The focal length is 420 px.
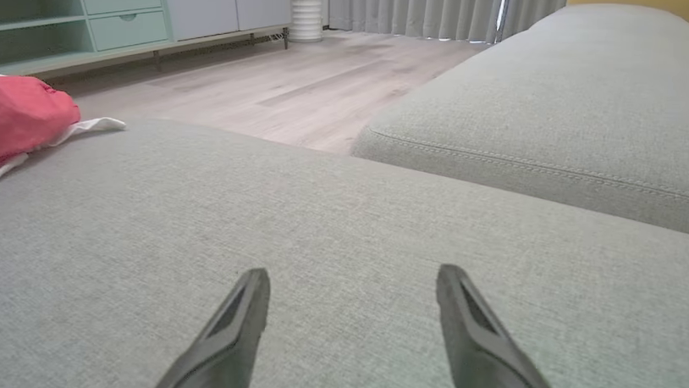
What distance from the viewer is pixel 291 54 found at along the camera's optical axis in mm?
2910

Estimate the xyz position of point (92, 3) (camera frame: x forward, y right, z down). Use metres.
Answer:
(1.920, -1.107, -0.832)

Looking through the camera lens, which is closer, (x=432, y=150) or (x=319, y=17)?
(x=432, y=150)

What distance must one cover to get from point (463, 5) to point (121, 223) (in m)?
3.677

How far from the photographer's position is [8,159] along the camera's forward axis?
1.026 feet

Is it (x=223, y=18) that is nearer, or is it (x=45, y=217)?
(x=45, y=217)

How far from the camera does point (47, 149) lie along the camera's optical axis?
356mm

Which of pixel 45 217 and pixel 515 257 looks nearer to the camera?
pixel 515 257

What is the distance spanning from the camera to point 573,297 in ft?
0.550

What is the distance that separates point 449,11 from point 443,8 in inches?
2.13

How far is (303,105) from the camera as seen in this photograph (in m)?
1.824

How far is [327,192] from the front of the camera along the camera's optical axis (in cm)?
26.7

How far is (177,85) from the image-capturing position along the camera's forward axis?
2159 mm

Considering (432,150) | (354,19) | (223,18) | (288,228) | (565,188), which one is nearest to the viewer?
(288,228)

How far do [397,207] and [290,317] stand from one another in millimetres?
112

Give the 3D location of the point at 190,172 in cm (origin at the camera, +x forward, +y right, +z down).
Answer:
(29.9, -10.8, -1.5)

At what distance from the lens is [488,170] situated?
444 mm

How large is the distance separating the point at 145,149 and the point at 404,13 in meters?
3.700

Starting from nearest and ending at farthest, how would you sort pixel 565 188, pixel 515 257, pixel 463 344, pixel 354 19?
1. pixel 463 344
2. pixel 515 257
3. pixel 565 188
4. pixel 354 19

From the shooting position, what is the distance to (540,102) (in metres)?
0.512

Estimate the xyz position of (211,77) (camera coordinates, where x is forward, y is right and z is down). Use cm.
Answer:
(230.1, -70.7, -61.1)

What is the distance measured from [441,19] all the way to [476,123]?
3.400m

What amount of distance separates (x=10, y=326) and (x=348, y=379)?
5.41 inches
